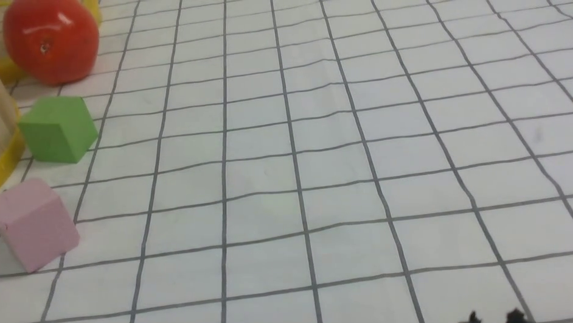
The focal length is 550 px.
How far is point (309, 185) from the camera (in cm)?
34.1
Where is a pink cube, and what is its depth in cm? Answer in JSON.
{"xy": [34, 222], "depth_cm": 30.5}
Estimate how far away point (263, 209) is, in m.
0.331
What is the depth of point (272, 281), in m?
0.290
